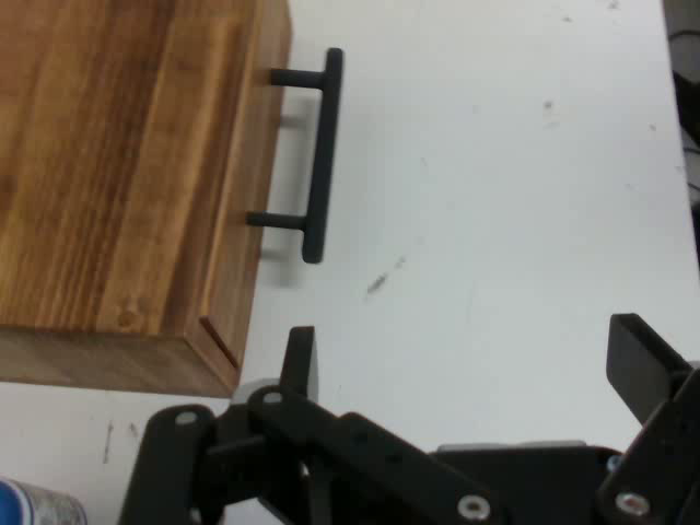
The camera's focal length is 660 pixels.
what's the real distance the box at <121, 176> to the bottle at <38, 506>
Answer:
~186 millimeters
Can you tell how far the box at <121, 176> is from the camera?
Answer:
~386 millimeters
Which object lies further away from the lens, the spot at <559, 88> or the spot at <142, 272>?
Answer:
the spot at <559, 88>
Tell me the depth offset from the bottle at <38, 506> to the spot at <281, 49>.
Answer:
~186 millimeters
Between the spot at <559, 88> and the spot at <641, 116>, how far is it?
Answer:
~70 millimeters
